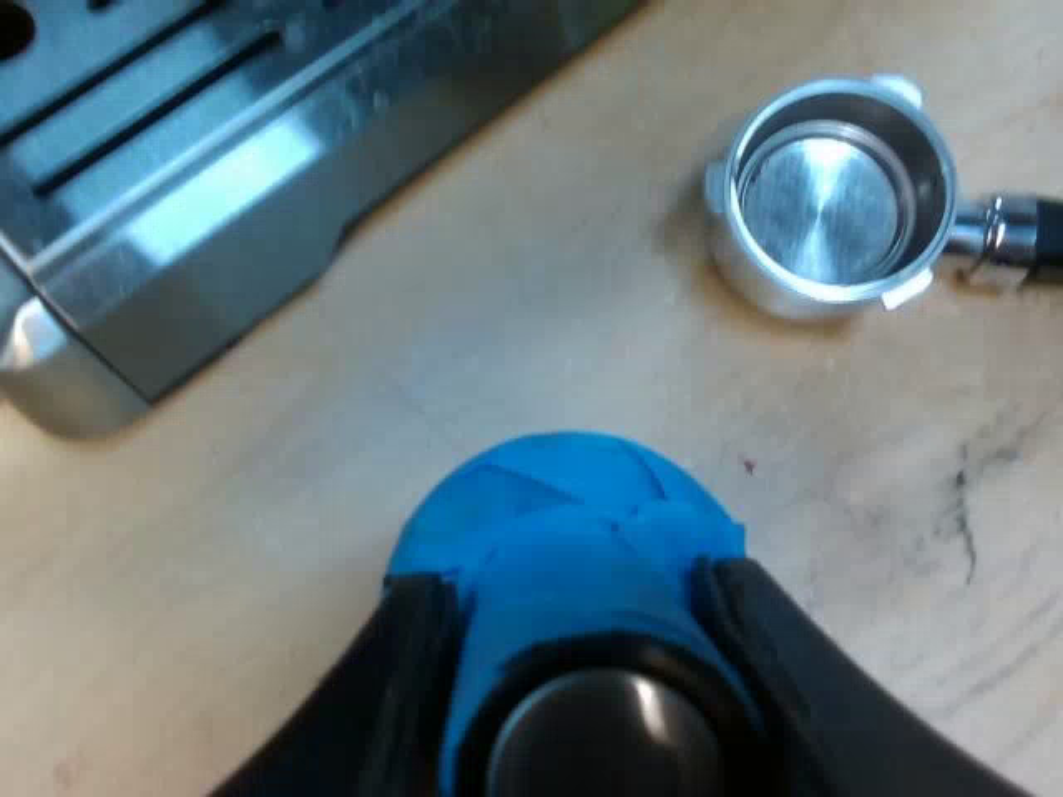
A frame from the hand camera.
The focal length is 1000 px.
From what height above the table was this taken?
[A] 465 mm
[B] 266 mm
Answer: B
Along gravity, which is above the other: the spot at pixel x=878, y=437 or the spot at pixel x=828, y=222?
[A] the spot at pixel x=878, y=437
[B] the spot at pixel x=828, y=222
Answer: B
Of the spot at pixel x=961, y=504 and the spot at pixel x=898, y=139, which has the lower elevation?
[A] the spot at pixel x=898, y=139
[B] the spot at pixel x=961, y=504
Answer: B
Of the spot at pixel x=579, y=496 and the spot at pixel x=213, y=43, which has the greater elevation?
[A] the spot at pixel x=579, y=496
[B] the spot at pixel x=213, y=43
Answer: A
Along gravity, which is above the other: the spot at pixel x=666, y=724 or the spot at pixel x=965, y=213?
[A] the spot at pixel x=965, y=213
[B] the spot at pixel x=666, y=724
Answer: B
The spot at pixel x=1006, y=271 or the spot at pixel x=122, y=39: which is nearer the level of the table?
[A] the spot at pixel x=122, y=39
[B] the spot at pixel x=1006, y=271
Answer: B
